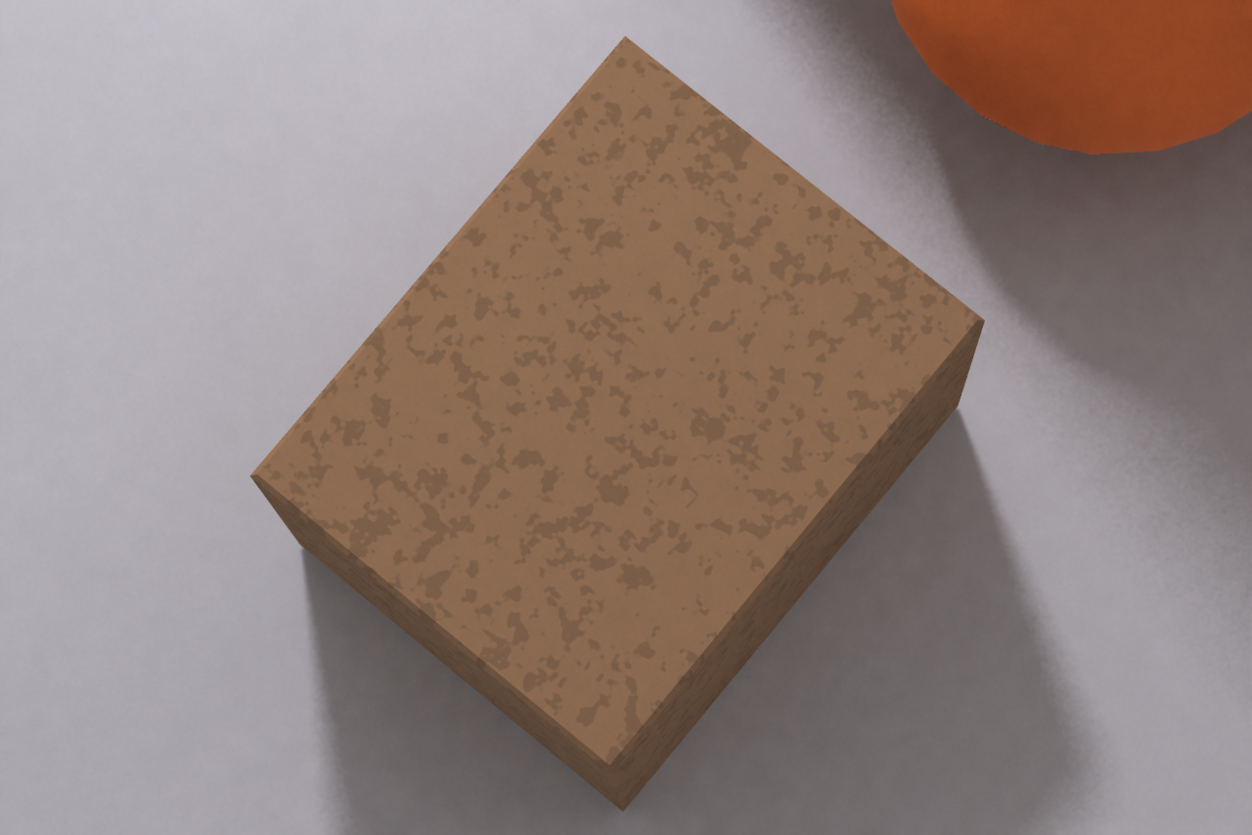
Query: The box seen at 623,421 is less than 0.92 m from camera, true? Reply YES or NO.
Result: YES
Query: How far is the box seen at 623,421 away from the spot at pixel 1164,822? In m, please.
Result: 0.121
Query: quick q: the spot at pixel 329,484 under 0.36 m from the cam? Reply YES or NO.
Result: NO
